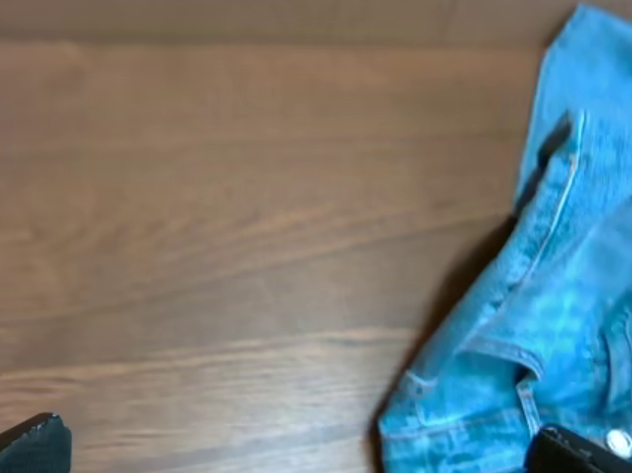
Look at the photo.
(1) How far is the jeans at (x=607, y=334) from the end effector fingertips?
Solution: Roughly 37.4 centimeters.
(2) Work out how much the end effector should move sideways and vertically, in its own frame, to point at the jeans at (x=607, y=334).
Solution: 24.1 centimeters right / 14.1 centimeters down.
